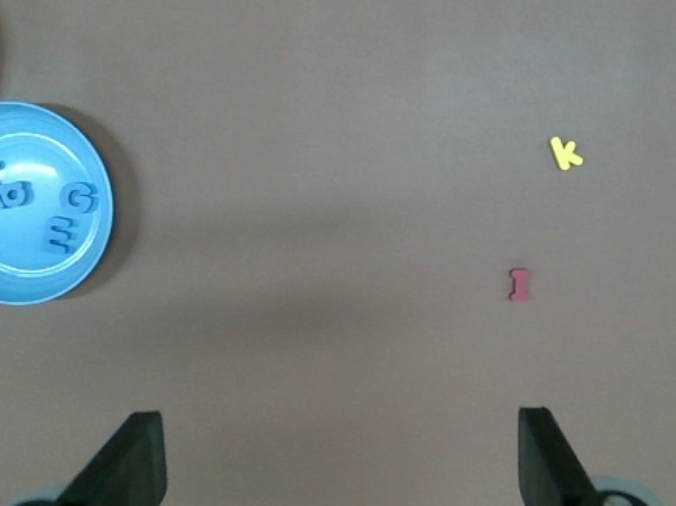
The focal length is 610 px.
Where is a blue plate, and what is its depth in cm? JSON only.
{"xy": [13, 189], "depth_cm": 59.5}
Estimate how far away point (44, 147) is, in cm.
59.3
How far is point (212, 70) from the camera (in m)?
0.587
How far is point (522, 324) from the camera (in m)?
0.596
